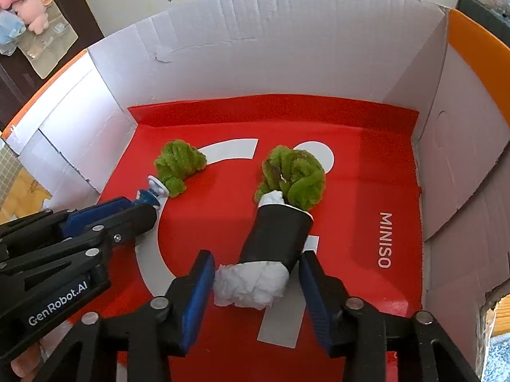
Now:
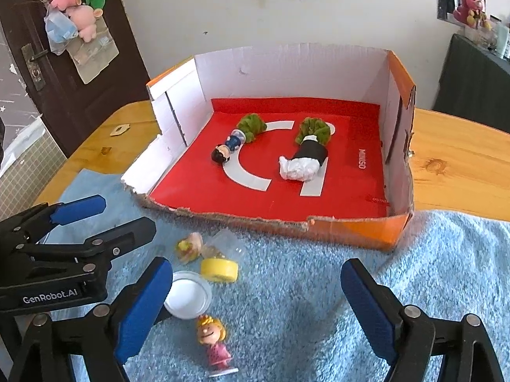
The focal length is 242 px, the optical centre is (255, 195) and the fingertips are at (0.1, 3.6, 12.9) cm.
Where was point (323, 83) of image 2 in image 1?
[312, 65]
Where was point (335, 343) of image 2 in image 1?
out of view
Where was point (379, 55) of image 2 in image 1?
[429, 14]
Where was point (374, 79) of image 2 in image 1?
[414, 59]
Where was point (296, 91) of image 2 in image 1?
[262, 84]
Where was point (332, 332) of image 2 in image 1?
out of view
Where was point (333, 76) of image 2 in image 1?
[332, 51]
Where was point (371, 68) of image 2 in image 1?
[411, 37]
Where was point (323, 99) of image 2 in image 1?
[311, 96]
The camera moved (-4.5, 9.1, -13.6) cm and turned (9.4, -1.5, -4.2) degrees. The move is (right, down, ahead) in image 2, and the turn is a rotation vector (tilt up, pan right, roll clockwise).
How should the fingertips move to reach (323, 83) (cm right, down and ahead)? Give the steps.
Same point in image 1: (312, 65)
Lens distortion: too large to triangulate
Depth ≈ 28.5 cm
Right of the camera ≈ 9.1 cm
Down from the camera ≈ -14.9 cm
Offset = (right, down, depth) − fingertips = (9.1, -14.9, 28.5) − (0.1, 3.6, 12.9) = (9.0, -18.5, 15.6) cm
Between the fingers? no
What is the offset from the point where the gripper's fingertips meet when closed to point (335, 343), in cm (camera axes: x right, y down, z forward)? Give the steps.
Same point in image 1: out of view, so can't triangulate
Depth ≈ 13.3 cm
Right of the camera ≈ 5.4 cm
Down from the camera ≈ 9.9 cm
Offset = (right, down, depth) − fingertips = (5.4, 9.9, 13.3) − (0.1, 3.6, 12.9) = (5.3, 6.3, 0.4) cm
Between the fingers? no
